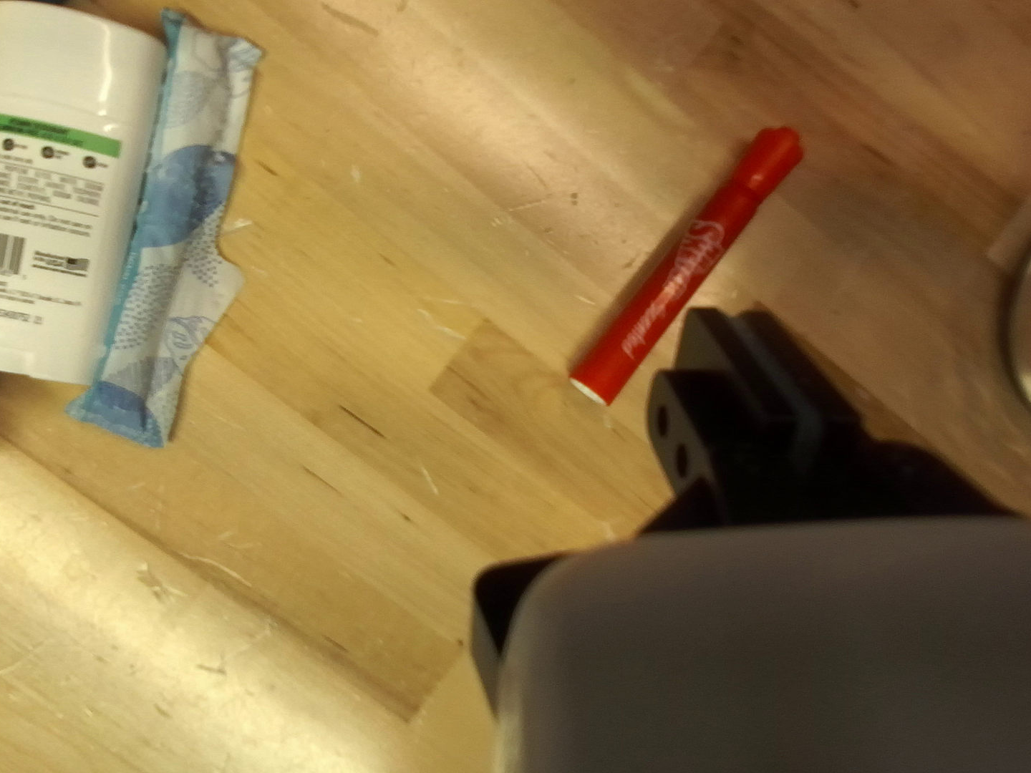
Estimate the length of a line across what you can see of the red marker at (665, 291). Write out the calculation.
Physical span ≈ 12.1 cm
Edges: (585, 393), (794, 130)
Span in pixels = sqrt((794 - 585)^2 + (393 - 130)^2) = 336 px
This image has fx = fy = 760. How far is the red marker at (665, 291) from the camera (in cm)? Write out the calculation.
Depth = focal length * physical span / span in pixels = 760 * 12.1 / 336 = 27.4 cm
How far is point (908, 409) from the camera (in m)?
0.301
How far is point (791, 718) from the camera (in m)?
0.061
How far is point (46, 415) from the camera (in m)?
0.272
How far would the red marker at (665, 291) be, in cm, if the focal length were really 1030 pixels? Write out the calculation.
Depth = focal length * physical span / span in pixels = 1030 * 12.1 / 336 = 37.1 cm
